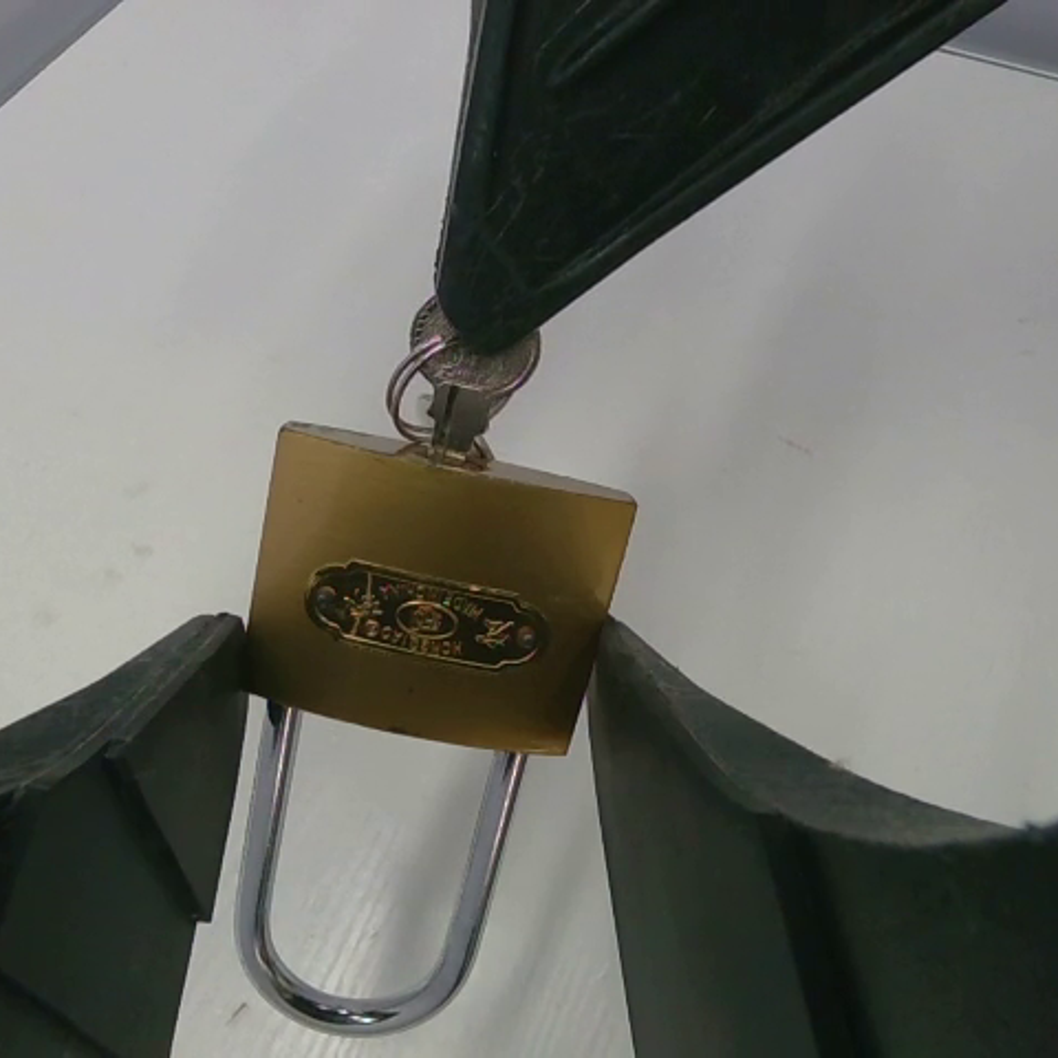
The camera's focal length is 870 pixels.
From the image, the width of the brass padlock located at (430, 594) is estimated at 0.053 metres.
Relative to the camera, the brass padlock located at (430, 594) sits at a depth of 0.130 metres.
